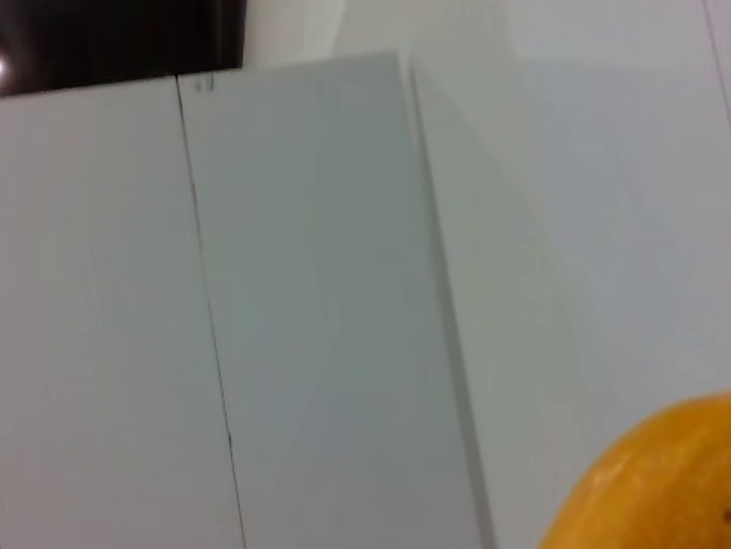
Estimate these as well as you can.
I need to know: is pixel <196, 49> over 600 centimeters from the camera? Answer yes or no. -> no
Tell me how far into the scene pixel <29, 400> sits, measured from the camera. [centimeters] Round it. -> 142 centimeters
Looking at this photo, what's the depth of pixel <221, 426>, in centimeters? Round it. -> 141 centimeters
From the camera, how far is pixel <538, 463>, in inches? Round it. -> 43 inches
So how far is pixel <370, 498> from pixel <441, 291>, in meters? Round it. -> 0.34 meters
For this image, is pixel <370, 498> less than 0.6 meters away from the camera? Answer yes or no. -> no
